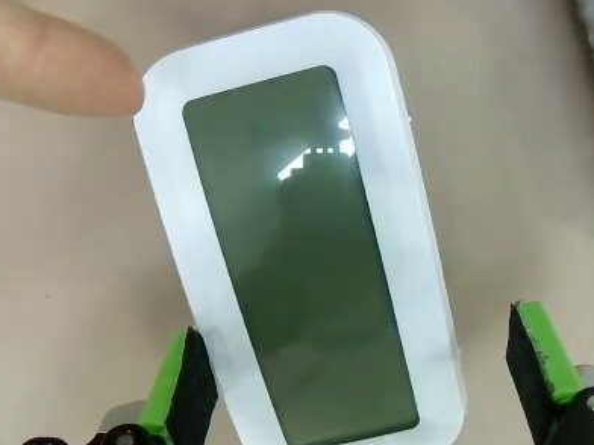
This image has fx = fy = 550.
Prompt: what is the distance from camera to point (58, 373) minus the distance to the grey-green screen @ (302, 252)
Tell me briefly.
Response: Around 7.0 cm, I think.

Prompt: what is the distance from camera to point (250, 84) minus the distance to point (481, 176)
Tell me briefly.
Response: Around -4.8 cm, I think.

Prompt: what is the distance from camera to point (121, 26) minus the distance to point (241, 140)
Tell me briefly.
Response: Around 3.9 cm, I think.

